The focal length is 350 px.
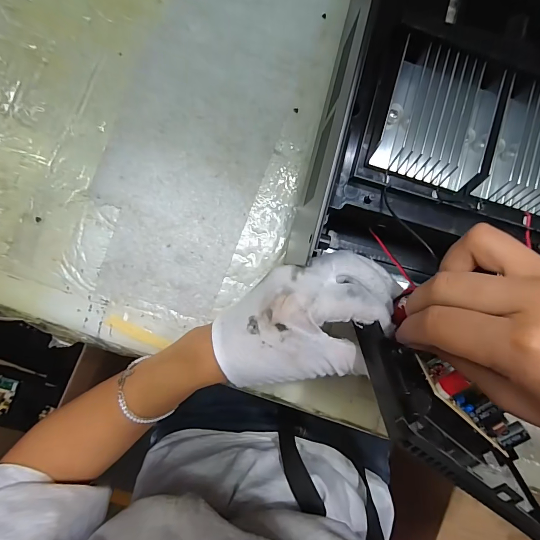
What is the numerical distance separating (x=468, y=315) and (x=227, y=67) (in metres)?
0.29

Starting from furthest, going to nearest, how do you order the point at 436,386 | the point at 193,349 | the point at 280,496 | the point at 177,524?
the point at 280,496
the point at 177,524
the point at 193,349
the point at 436,386

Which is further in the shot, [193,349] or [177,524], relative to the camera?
[177,524]

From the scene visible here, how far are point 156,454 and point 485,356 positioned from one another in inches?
18.06

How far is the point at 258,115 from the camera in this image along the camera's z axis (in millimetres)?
316

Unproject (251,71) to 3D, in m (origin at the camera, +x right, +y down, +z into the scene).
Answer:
(-0.016, -0.179, 0.314)

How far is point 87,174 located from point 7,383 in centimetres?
95.2

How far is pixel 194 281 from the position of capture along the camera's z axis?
313 millimetres

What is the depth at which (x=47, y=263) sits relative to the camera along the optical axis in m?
0.30

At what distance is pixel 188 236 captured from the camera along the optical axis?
0.31m

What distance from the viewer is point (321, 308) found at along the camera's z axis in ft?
0.66

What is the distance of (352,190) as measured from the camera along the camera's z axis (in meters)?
0.22

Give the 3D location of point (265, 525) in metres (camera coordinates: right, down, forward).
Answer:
(-0.003, 0.243, 0.329)

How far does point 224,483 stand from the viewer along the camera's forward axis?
1.295 ft

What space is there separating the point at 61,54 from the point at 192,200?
0.531ft

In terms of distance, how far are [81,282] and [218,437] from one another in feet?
0.96

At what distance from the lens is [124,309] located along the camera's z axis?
0.31 metres

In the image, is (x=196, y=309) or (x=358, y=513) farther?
(x=358, y=513)

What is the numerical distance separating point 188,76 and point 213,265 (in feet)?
0.54

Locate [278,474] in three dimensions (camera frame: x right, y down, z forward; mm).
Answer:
(11, 237, 400)

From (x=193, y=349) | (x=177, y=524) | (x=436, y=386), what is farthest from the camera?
(x=177, y=524)

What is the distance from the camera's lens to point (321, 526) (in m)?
0.30

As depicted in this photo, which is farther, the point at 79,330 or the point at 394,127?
the point at 79,330
